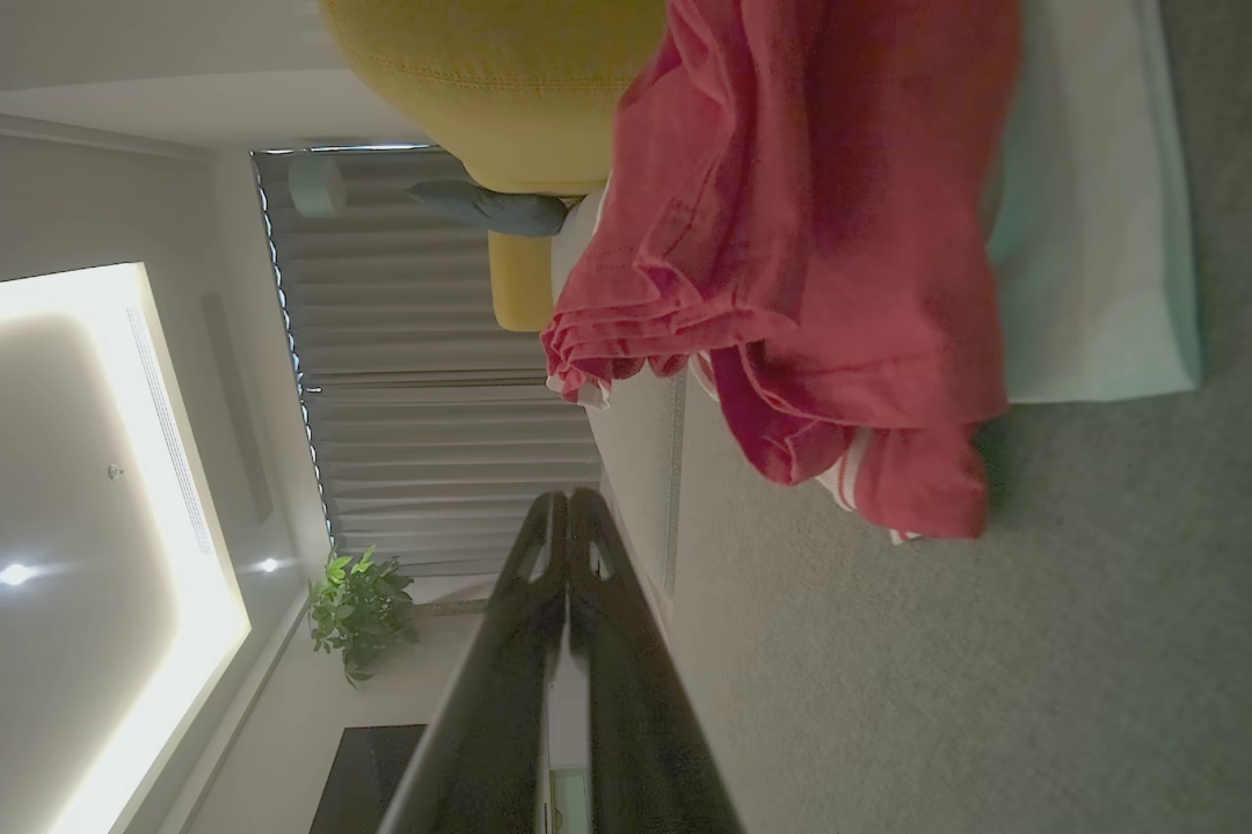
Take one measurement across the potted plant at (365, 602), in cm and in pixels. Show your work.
Real size ≈ 64.9 cm
Endpoints: (316, 642), (400, 575)
Size in the image = sqrt((400 - 316)^2 + (642 - 575)^2) = 107 px
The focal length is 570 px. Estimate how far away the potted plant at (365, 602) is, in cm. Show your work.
Depth = focal length * real size / size in the image = 570 * 64.9 / 107 = 345.7 cm
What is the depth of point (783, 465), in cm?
18.2
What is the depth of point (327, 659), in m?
3.660
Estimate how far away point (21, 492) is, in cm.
213.9
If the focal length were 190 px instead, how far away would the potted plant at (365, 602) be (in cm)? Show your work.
Depth = focal length * real size / size in the image = 190 * 64.9 / 107 = 115.2 cm
